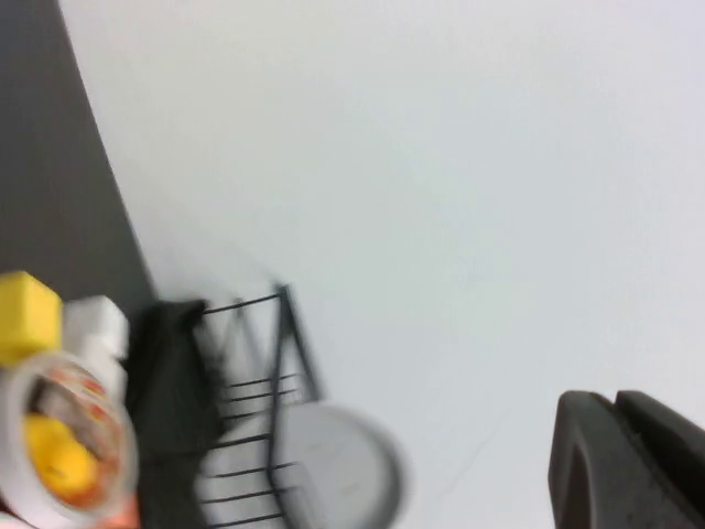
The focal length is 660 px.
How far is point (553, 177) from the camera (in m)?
0.664
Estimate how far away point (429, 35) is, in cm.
61.3
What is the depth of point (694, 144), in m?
0.654
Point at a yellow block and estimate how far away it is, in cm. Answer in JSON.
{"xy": [30, 308], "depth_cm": 37.4}
